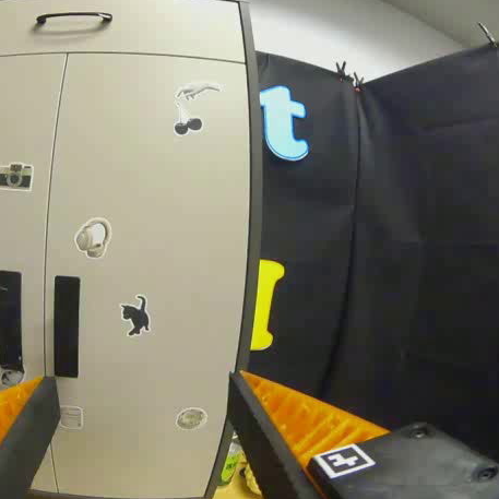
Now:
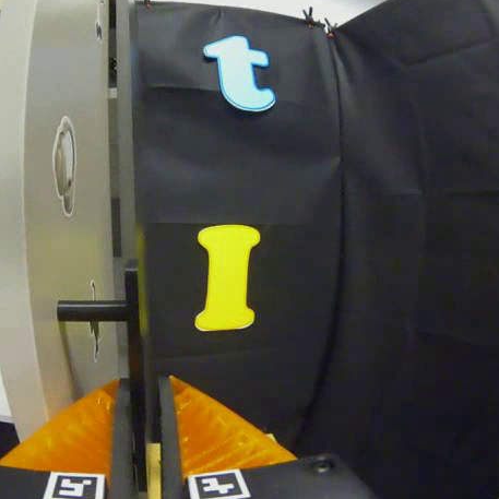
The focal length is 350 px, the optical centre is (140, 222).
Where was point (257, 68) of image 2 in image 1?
[295, 119]
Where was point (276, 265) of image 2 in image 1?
[294, 297]
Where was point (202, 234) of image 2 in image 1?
hidden
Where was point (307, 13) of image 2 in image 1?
[340, 67]
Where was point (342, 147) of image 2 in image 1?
[356, 196]
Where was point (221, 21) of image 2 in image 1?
[267, 69]
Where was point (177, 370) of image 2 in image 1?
hidden
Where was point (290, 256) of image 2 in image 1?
[306, 289]
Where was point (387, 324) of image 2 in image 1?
[382, 351]
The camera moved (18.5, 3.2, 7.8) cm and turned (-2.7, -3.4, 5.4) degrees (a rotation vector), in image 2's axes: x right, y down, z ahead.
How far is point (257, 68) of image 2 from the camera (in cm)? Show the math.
In image 1: (295, 119)
Lens distortion: too large to triangulate
Depth ≈ 90.3 cm
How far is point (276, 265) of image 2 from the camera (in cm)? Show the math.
In image 1: (294, 297)
Lens distortion: too large to triangulate
Depth ≈ 90.3 cm
